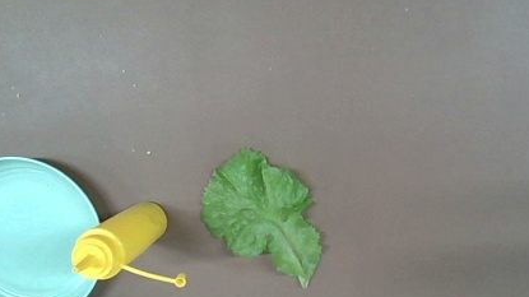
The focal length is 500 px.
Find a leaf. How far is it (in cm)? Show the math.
Position in the image: (254, 200)
Edges: (208, 183), (319, 239)
Apparent span = sqrt((319 - 208)^2 + (239 - 183)^2) = 124 px
Physical span: about 14.2 cm
Distance from the camera = focal length * physical span / apparent span = 500 * 14.2 / 124 = 57.3 cm
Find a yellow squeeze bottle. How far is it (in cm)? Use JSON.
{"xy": [105, 251], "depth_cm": 42.8}
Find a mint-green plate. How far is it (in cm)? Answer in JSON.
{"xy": [14, 216], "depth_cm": 57.9}
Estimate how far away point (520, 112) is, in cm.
53.7
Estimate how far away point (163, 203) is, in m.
0.574
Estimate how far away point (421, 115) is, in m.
0.543
